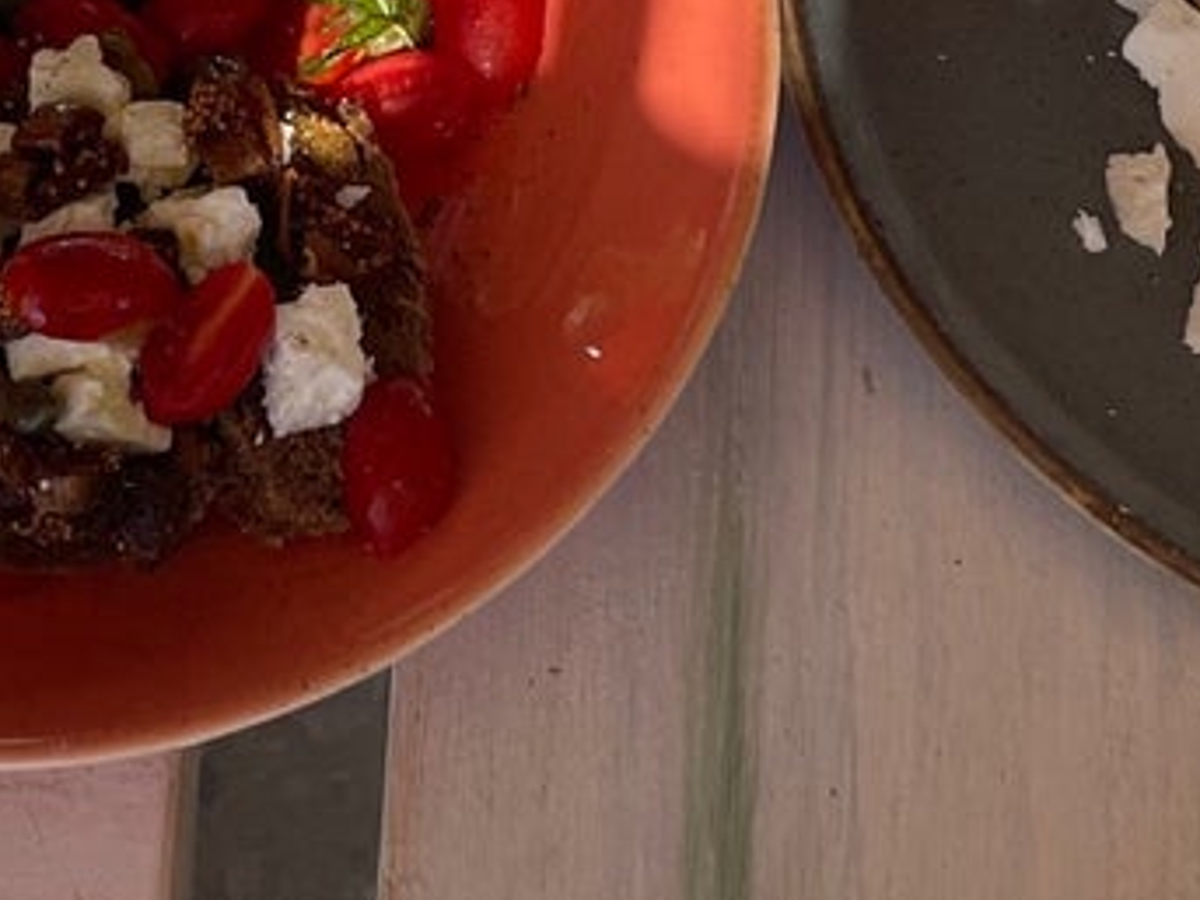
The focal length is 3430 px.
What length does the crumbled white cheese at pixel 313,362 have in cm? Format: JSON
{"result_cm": 2.5}

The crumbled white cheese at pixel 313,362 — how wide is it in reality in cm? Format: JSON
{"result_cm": 1.6}

